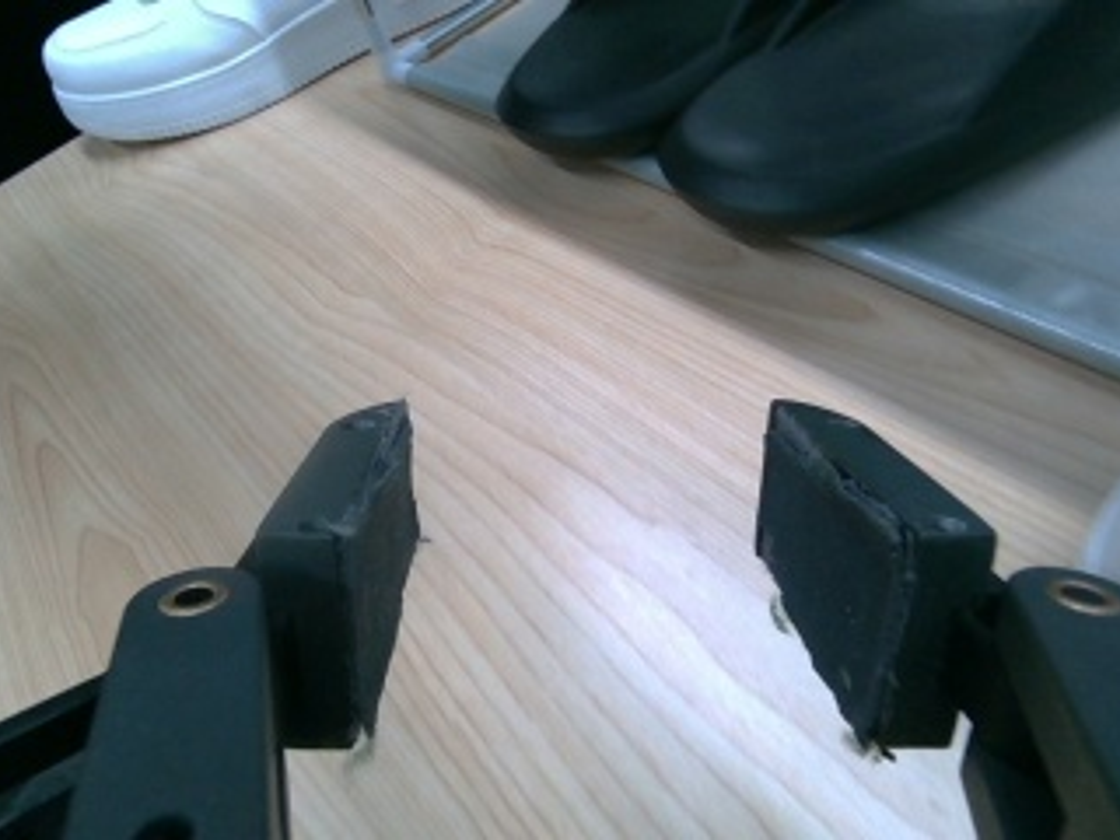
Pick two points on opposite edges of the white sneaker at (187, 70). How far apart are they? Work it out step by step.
Physical size ≈ 15.1 cm
Edges: (47, 70), (327, 70)
Apparent size = 327 - 47 = 280 px
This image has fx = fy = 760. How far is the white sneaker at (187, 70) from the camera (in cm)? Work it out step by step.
Distance from the camera = focal length · physical size / apparent size = 760 · 15.1 / 280 = 41.0 cm
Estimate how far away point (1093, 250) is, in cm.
21.7
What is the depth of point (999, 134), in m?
0.23
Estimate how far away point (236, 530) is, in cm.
24.4
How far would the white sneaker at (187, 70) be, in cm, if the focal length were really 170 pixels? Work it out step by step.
Distance from the camera = focal length · physical size / apparent size = 170 · 15.1 / 280 = 9.2 cm
